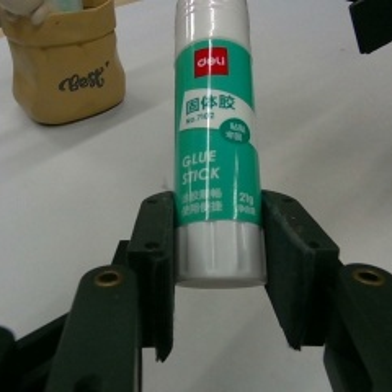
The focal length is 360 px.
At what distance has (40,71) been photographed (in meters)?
0.234

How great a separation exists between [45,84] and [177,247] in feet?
0.674

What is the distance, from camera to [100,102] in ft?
0.878

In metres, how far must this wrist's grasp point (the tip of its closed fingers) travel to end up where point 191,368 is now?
0.071

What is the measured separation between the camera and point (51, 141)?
0.254m

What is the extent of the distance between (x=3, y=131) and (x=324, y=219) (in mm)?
233

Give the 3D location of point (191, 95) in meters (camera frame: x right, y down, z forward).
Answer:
(-0.001, -0.027, 0.094)

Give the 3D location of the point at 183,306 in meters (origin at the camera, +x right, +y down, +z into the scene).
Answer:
(-0.006, 0.051, 0.164)

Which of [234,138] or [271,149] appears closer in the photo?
[234,138]

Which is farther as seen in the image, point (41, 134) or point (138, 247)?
point (41, 134)

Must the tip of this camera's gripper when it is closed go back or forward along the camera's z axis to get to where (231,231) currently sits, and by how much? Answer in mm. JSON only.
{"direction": "back", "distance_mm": 33}

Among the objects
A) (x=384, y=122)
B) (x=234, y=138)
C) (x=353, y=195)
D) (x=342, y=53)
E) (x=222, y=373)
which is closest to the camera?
(x=234, y=138)

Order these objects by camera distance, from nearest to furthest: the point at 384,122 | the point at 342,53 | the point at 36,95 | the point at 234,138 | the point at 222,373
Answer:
the point at 234,138 → the point at 222,373 → the point at 36,95 → the point at 384,122 → the point at 342,53

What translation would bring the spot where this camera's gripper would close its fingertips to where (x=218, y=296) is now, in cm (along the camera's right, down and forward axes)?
(0.3, 4.0, 5.5)

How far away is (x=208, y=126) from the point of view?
90mm

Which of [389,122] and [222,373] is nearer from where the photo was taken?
[222,373]

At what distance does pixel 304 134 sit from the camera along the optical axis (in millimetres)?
265

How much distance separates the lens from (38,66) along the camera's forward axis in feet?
0.763

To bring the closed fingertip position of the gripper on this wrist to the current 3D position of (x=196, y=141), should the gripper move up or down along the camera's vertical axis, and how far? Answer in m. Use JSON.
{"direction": "up", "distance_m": 0.021}

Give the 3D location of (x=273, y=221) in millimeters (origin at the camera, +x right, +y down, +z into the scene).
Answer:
(18, 6, 82)

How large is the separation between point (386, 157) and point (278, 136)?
2.94 inches

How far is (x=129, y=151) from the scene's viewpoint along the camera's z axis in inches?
9.74

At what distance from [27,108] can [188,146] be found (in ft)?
0.703

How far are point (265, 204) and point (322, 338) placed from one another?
32 millimetres

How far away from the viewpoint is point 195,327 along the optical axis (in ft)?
0.516

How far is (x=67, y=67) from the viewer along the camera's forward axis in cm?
23.8

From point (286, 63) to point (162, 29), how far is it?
0.155m
